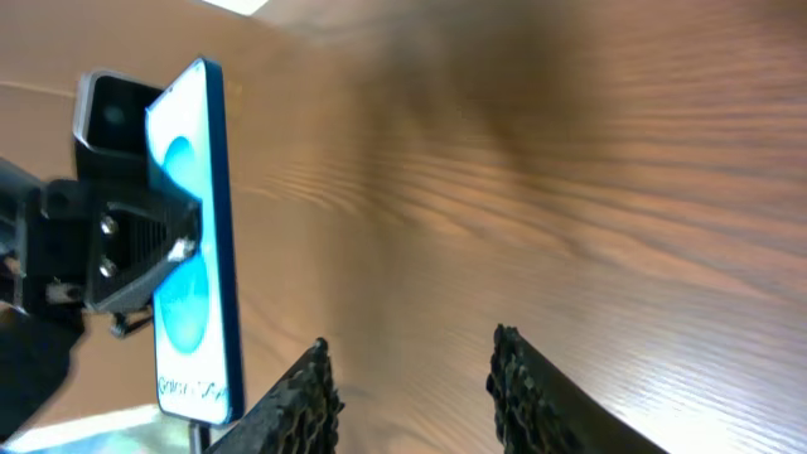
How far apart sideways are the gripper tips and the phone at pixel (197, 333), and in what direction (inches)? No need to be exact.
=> left 3 inches
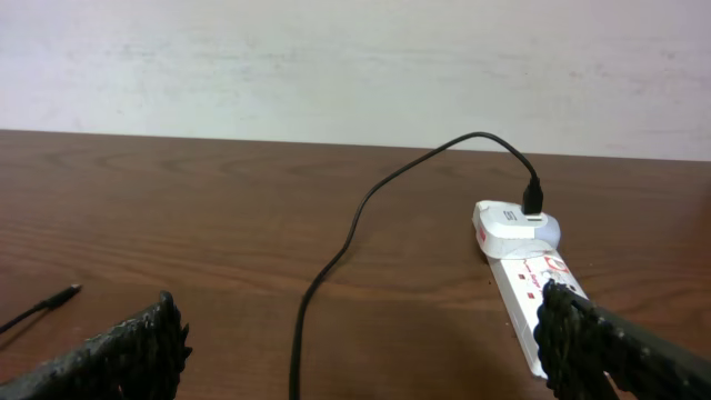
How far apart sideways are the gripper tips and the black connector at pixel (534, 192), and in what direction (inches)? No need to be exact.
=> right 7 inches
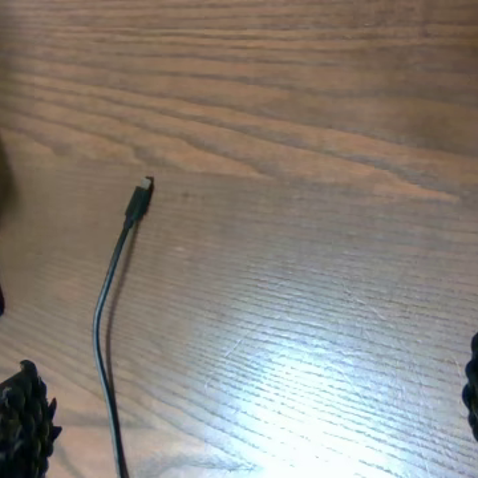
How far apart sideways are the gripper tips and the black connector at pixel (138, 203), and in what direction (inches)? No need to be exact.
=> left 3 inches
